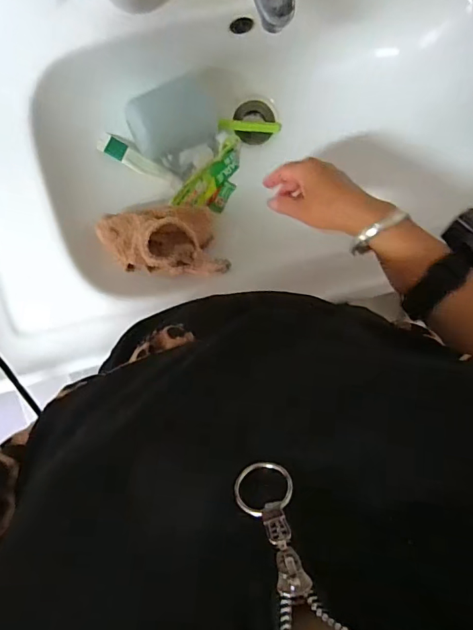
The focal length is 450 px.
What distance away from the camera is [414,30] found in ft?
1.780

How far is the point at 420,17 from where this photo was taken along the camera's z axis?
0.538 m

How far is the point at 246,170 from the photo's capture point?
0.650 metres

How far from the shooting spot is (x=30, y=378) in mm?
501

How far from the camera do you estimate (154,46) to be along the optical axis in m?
0.558

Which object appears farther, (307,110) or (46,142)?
(307,110)

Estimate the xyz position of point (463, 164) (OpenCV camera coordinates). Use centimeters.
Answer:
(27.8, -18.4, 55.4)

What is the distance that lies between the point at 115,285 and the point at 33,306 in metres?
0.098

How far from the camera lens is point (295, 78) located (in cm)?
60.9

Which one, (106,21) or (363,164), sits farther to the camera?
(363,164)

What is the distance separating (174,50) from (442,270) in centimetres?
43.2

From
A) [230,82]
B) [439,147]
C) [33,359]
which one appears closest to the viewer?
[33,359]

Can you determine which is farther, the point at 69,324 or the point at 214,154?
the point at 214,154

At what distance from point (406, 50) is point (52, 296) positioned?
1.720 feet

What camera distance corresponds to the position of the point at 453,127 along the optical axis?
21.68 inches

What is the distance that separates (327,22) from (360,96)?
0.098m

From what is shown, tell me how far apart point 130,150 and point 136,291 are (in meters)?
0.194

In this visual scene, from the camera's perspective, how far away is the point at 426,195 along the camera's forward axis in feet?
1.907

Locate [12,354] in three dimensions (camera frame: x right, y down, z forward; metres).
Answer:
(-0.251, 0.045, 0.506)

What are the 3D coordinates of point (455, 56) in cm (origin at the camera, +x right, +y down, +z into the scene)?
(25.8, -30.5, 53.3)

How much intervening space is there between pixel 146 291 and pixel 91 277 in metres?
0.069

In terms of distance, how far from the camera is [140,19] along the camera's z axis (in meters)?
0.531

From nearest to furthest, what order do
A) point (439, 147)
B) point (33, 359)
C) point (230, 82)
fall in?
point (33, 359), point (439, 147), point (230, 82)
